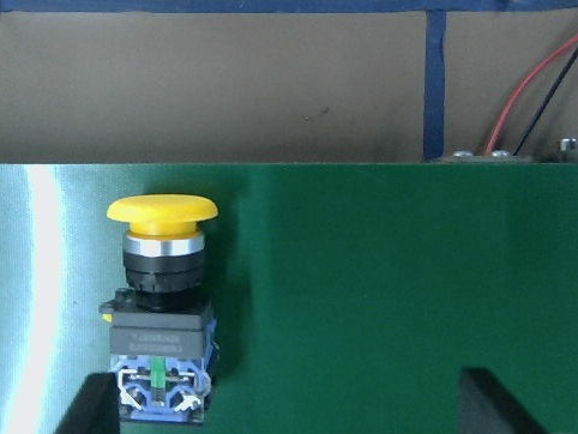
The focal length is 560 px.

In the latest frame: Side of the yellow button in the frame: left.
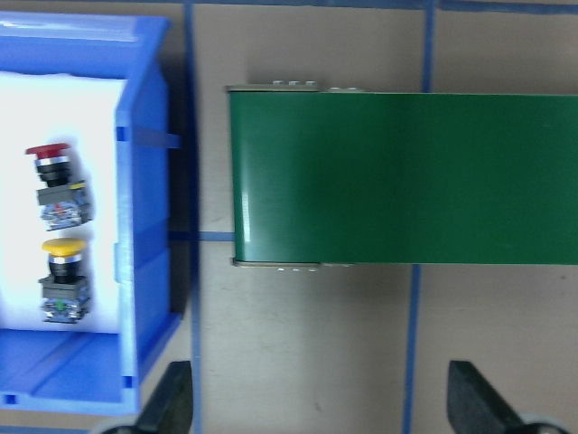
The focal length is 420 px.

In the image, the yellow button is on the left.
